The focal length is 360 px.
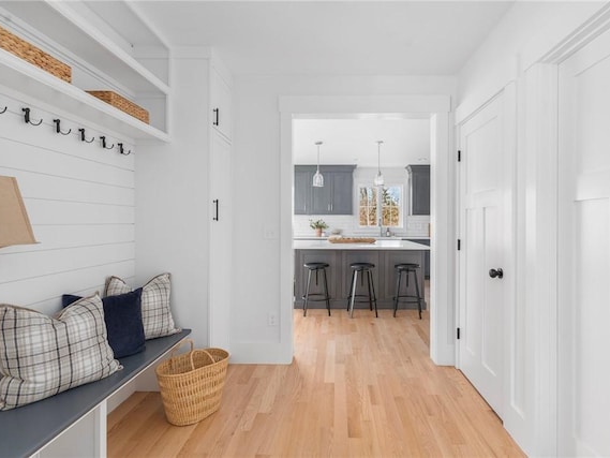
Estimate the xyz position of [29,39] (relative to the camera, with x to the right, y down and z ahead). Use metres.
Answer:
(-1.31, -0.91, 1.76)

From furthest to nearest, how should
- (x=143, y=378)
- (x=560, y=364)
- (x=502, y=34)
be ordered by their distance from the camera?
(x=143, y=378), (x=502, y=34), (x=560, y=364)

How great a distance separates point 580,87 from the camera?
1600 millimetres

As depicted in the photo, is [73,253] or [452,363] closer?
[73,253]

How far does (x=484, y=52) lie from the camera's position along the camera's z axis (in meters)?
2.45

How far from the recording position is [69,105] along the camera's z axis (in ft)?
5.90

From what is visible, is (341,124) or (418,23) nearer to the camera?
(418,23)

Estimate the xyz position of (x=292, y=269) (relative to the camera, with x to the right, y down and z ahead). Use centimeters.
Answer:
(-11, 36, 315)

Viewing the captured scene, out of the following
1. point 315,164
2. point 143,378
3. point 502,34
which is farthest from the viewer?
point 315,164

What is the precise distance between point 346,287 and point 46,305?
375cm

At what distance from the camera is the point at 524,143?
186cm

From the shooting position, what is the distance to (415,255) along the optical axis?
506cm

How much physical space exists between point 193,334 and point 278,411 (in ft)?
2.70

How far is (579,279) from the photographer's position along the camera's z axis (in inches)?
64.4

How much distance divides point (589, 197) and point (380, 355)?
7.20 ft

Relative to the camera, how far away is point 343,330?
401cm

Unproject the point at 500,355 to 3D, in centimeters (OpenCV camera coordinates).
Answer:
(122, 79, 219)

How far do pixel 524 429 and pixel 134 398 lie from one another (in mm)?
2415

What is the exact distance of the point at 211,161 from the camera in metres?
2.65

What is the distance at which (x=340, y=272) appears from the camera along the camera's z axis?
5.06m

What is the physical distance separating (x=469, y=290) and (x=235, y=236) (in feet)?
6.41

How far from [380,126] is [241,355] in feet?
12.0
